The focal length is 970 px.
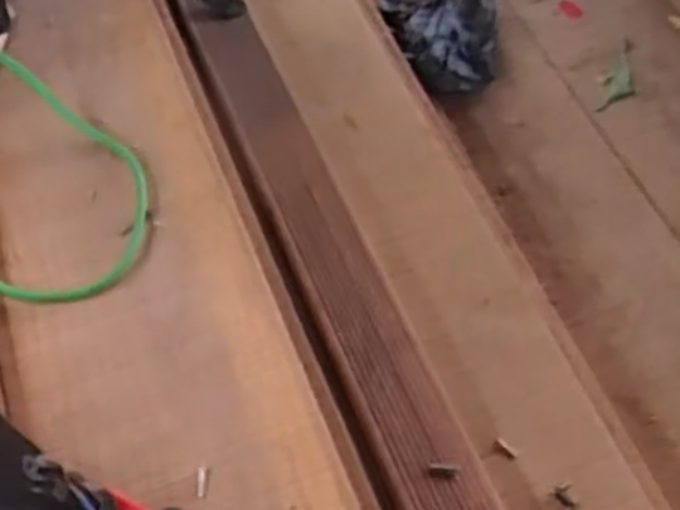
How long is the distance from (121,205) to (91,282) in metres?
0.070

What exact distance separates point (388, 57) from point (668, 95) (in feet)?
1.104

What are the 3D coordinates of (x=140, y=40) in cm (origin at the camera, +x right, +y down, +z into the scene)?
(-17.6, -18.9, 87.1)

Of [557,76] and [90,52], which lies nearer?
[90,52]

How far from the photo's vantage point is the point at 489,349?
2.668 feet

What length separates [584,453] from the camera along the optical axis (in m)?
0.756

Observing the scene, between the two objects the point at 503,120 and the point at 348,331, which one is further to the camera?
the point at 503,120

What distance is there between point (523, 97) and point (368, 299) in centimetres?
43.4

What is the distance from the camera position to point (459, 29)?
114.4 cm

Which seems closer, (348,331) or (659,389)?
(348,331)

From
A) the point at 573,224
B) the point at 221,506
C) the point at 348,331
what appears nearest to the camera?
the point at 221,506

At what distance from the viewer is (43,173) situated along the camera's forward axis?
0.789m

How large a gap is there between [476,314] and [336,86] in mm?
316

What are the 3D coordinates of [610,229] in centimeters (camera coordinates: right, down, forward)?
(28.5, -2.6, 102.0)

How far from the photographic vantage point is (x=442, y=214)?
920 mm

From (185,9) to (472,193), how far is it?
1.237ft

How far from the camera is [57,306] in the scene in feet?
2.325

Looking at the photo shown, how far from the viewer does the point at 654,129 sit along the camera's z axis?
3.611ft

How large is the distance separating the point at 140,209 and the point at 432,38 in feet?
1.607

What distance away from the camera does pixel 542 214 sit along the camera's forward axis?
1.043 metres

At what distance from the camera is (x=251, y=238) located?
2.433ft

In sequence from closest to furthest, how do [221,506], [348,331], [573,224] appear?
[221,506] < [348,331] < [573,224]

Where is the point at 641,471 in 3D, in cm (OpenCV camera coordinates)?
(24.4, 17.5, 77.2)
